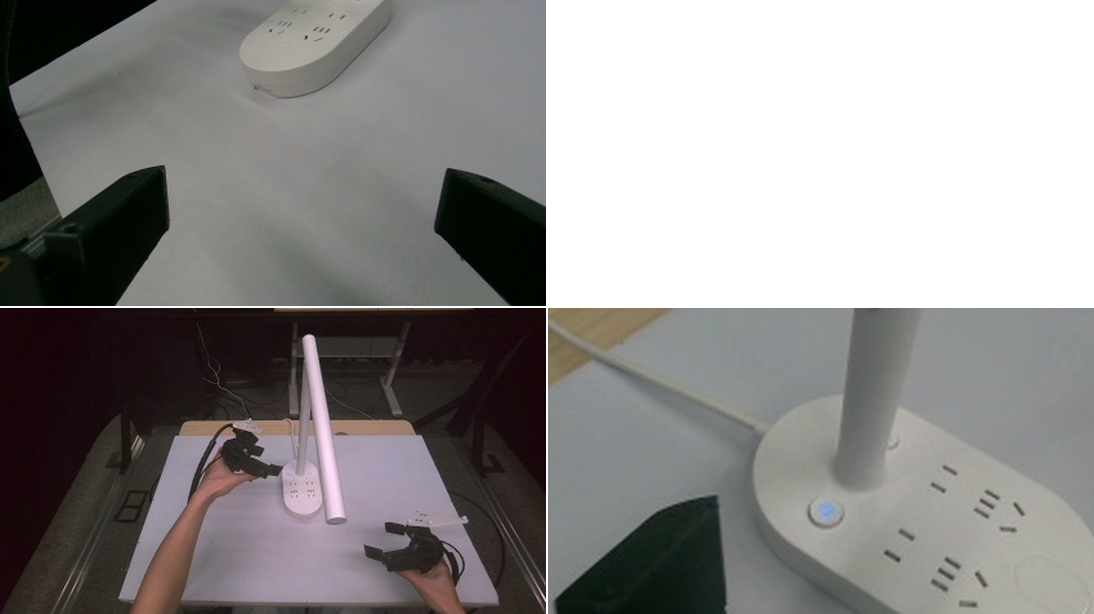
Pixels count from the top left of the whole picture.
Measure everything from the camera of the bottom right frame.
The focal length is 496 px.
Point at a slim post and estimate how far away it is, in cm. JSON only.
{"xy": [882, 354], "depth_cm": 16.4}
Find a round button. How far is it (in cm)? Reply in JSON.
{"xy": [827, 514], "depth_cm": 22.5}
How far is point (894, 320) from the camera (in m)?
0.152
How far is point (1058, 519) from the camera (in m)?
0.240
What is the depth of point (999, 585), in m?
0.218
